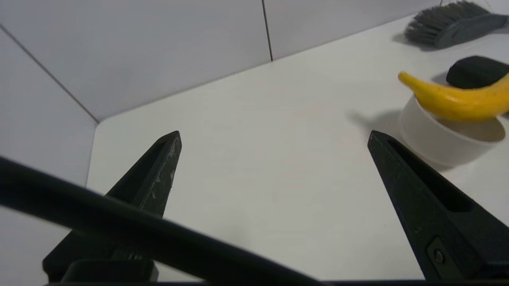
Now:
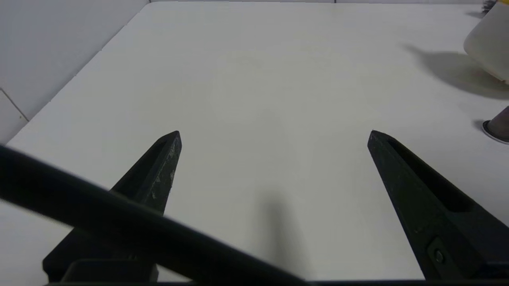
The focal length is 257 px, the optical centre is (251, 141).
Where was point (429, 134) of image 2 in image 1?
[391, 241]
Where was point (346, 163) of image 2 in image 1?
out of view
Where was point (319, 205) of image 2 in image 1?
out of view
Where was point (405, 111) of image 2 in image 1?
[366, 217]
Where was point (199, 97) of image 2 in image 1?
hidden
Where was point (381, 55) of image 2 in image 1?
[332, 138]
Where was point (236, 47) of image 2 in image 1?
[201, 172]
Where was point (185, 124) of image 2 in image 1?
out of view
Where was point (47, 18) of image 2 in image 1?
[29, 253]
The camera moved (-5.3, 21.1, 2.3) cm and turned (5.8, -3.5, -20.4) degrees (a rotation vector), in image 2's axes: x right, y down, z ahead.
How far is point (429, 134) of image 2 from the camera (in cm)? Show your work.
Same point in image 1: (391, 241)
Lens distortion: small
Corrected for the turn = (391, 241) rotated by (-5.8, 3.5, 20.4) degrees = (367, 326)
Parallax in y = 326 - 134 = 192 px
Pixels from centre = 326 - 141 = 185 px
Depth = (focal length * move down - pixels from centre * move ahead) / parallax = (257 * 21.1 - 185 * 2.3) / 192 = (5422.7 - 425.5) / 192 = 4997.2 / 192 = 26.0 cm
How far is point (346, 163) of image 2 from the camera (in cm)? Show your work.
Same point in image 1: out of view, so can't triangulate
Depth by eye: about 23.3 cm
